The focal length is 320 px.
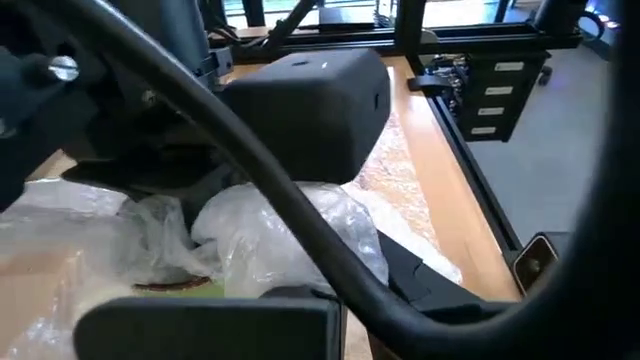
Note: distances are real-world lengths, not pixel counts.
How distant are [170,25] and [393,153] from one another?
282 mm

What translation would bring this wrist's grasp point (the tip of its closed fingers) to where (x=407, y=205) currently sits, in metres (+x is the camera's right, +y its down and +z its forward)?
(0.067, 0.001, 0.186)

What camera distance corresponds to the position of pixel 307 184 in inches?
3.39

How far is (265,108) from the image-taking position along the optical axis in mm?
83

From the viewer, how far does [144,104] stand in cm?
10.2

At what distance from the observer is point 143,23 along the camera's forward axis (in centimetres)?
9.5

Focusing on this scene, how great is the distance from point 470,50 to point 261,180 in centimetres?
53.3

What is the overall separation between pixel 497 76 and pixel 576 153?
1.06 m

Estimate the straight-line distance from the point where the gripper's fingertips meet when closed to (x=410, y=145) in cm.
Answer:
27.4

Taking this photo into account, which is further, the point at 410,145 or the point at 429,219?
the point at 410,145

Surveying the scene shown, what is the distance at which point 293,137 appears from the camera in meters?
0.08

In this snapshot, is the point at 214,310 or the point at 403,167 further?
the point at 403,167

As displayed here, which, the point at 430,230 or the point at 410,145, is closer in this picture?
the point at 430,230

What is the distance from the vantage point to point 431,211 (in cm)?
28.9

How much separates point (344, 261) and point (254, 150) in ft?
0.08

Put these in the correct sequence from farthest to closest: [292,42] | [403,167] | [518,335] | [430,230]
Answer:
[292,42] → [403,167] → [430,230] → [518,335]

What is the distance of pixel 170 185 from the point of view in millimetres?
110

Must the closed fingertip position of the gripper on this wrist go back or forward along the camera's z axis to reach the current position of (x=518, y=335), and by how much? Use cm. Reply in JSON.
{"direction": "back", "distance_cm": 7.5}

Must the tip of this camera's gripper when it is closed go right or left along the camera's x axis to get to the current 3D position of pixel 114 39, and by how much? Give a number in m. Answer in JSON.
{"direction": "left", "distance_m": 0.043}

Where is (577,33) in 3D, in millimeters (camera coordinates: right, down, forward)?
(378, -224, 475)

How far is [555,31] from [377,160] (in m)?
0.38

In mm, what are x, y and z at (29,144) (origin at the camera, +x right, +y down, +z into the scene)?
(-65, -9, 71)

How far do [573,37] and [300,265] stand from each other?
600 mm

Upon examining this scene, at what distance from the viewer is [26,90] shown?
0.232ft

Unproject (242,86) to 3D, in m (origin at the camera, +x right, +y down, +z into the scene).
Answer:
(-0.022, -0.026, 0.087)

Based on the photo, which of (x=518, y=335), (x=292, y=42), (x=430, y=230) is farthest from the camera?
(x=292, y=42)

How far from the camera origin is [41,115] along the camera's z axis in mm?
73
